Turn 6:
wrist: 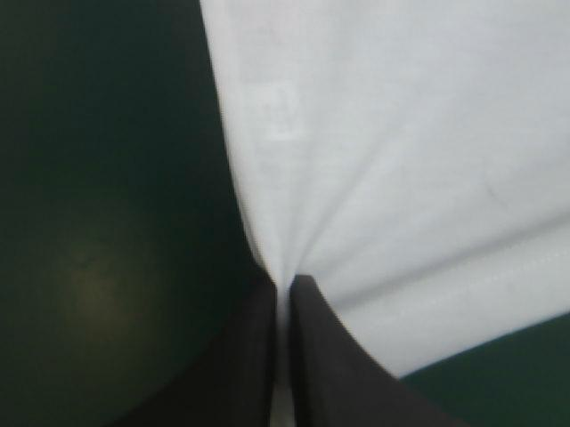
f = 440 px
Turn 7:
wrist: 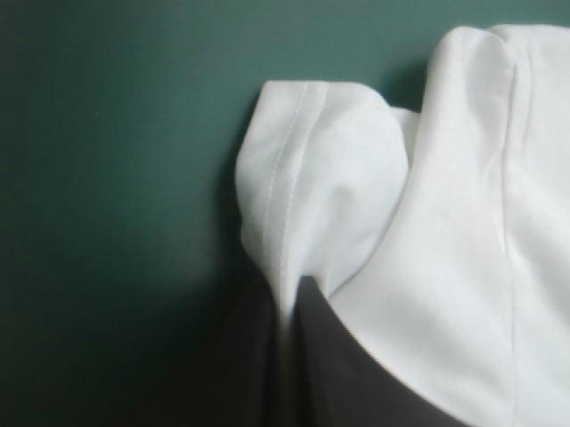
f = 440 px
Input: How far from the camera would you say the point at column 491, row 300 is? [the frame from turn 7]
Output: 155mm.
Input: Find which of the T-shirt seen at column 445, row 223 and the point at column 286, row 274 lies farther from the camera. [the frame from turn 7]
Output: The T-shirt seen at column 445, row 223.
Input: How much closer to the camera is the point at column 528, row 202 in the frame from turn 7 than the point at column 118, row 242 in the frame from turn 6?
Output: 31mm.
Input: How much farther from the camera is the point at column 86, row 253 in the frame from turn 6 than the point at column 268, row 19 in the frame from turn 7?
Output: 38mm.
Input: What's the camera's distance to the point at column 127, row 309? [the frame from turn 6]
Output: 196mm.
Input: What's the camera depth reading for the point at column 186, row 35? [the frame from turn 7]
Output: 146mm.
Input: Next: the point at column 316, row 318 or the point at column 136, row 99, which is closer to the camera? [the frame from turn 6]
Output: The point at column 316, row 318.
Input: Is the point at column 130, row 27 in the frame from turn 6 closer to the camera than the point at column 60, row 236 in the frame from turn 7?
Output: No.
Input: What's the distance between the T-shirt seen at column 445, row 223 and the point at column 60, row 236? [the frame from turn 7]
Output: 122mm.
